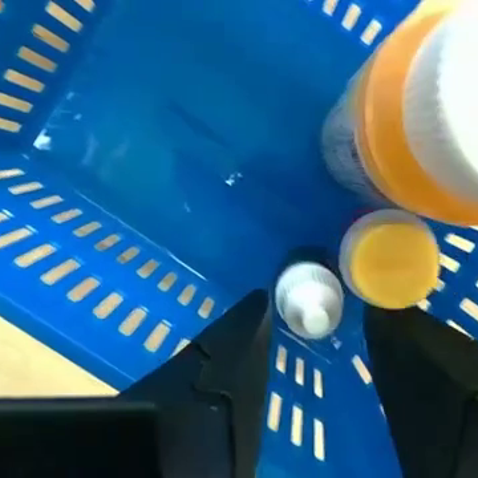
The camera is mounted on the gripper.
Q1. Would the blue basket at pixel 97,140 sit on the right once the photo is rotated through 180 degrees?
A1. yes

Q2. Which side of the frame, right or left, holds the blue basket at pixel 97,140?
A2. left

